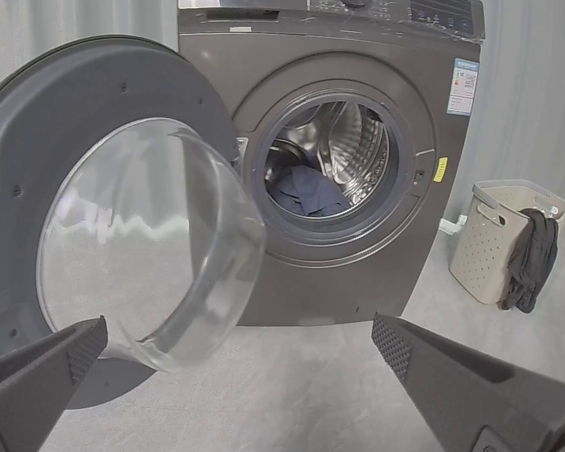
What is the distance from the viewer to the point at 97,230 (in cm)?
22.2

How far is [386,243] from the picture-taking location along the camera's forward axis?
0.666m

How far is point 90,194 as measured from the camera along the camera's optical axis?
208 mm

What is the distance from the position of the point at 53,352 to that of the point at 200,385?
0.664 metres

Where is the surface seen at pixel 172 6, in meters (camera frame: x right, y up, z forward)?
(-0.349, 0.734, 0.719)

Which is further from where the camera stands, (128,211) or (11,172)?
(128,211)

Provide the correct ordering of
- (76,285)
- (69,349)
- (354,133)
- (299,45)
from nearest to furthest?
1. (69,349)
2. (76,285)
3. (299,45)
4. (354,133)

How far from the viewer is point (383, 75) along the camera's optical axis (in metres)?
0.464

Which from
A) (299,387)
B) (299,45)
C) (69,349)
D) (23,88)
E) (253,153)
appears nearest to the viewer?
(69,349)

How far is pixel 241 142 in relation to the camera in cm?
49.8

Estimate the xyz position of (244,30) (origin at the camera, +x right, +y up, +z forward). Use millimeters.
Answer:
(-53, 312, 384)

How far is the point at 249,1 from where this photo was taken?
1.157 ft

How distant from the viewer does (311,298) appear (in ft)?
2.403

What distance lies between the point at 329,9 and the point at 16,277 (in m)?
0.532

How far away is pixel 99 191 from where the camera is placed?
21.6 cm

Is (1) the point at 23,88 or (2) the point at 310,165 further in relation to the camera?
(2) the point at 310,165

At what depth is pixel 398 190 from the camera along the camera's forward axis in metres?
0.599

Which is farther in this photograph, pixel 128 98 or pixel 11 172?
pixel 128 98

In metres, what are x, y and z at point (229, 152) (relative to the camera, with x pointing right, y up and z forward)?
(-0.082, 0.115, 0.428)

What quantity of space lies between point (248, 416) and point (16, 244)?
0.596 m

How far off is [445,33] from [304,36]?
0.273m

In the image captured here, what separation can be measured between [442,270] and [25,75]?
1270mm

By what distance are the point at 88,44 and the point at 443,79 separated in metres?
0.584
